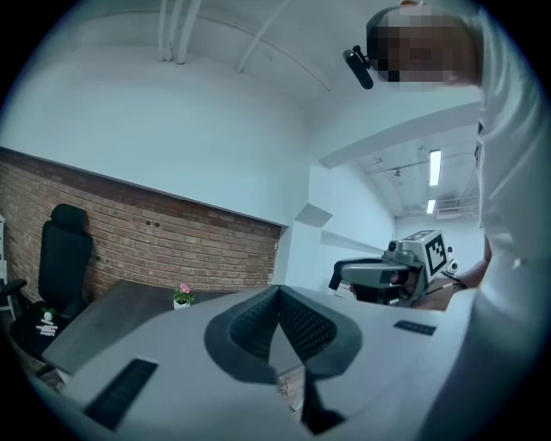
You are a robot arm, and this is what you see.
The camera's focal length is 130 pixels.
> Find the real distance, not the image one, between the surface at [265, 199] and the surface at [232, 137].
My estimate is 62.3 cm.
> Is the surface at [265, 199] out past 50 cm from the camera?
Yes.
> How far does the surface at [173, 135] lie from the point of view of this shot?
It's roughly 71.9 cm from the lens.
